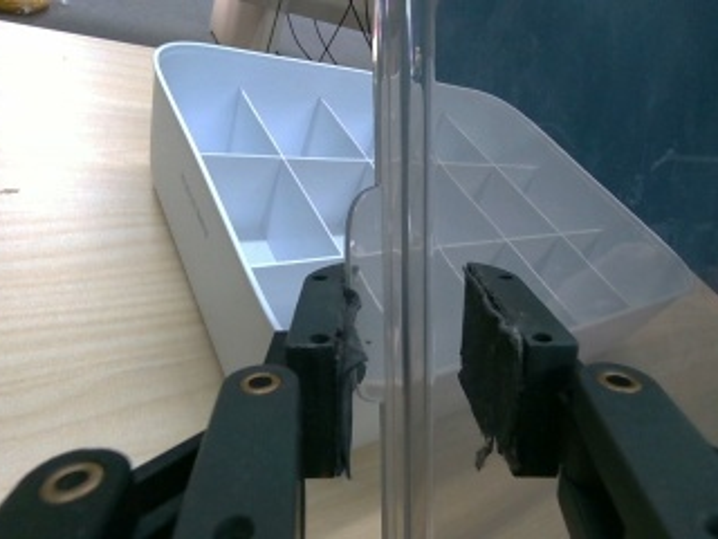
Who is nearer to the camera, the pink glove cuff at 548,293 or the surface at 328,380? I don't see any pink glove cuff in this image.
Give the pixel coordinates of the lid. 622,169
